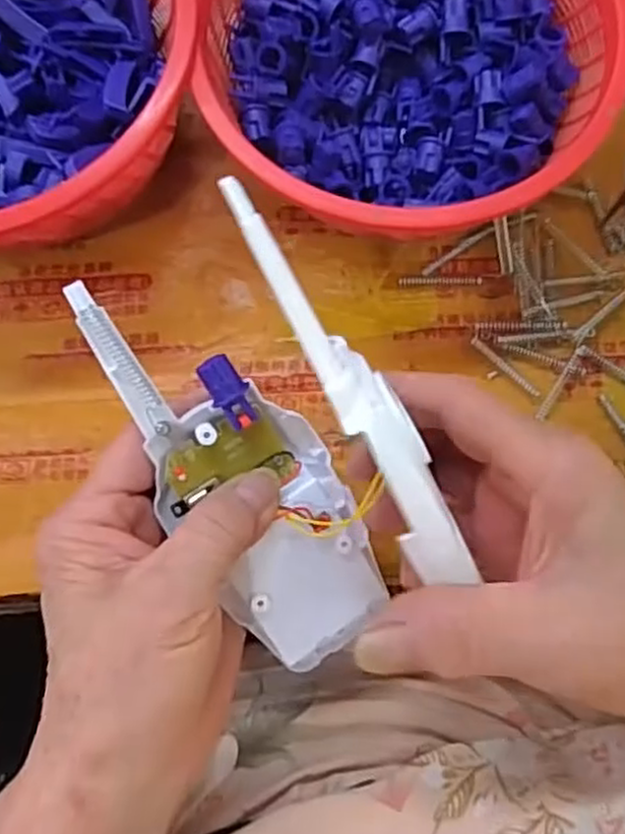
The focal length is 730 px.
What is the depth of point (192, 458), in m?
0.261
